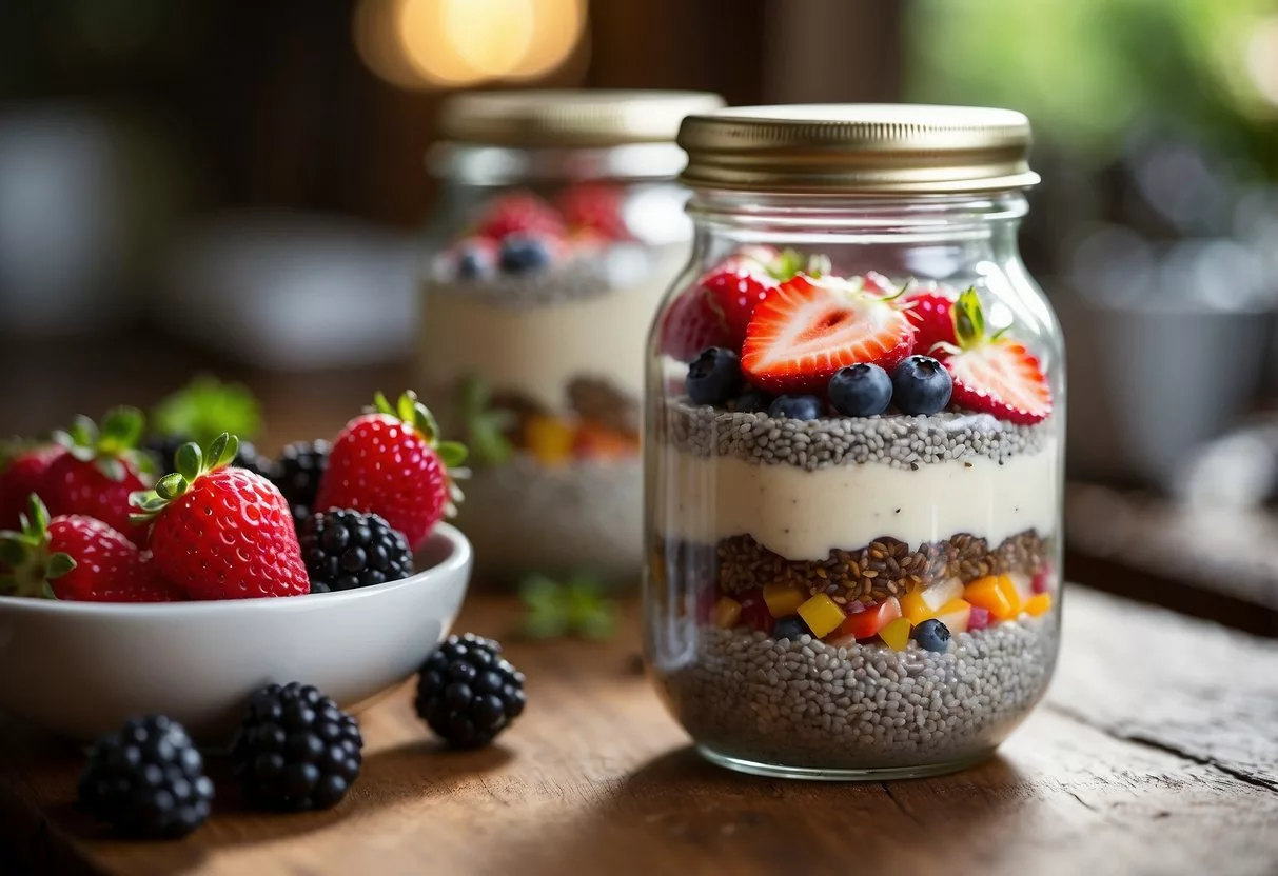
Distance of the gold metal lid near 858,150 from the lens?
495 millimeters

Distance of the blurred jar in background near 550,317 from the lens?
656 millimeters

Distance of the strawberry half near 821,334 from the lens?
494 millimeters

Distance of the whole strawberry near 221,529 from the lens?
497 millimeters

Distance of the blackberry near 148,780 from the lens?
474 millimeters

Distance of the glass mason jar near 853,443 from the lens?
491 millimeters

